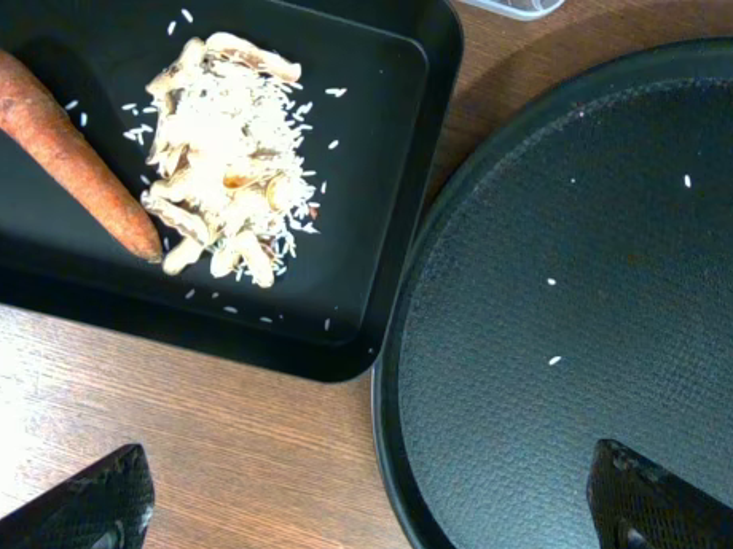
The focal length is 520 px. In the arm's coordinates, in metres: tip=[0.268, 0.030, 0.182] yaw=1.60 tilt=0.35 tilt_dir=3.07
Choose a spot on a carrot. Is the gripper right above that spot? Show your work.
Carrot: pixel (7, 93)
Where the gripper would land: (361, 313)
Gap right in the picture ~ -0.161 m
Gap up in the picture ~ 0.106 m
Picture right, in the arm's axes = (cos(yaw), sin(yaw)) = (cos(1.60), sin(1.60)) = (-0.029, 1.000)
Picture up, in the arm's axes = (-sin(yaw), cos(yaw)) = (-1.000, -0.029)
Move = gap right * picture right + gap up * picture up = -0.161 * (-0.029, 1.000) + 0.106 * (-1.000, -0.029) = (-0.101, -0.164) m
Goal = tip + move = (0.268, 0.030) + (-0.101, -0.164) = (0.167, -0.134) m
Distance to move = sqrt((-0.101)**2 + (-0.164)**2) = 0.193 m
Lined up (within 0.02 m)? 0.193 >= 0.02, so no
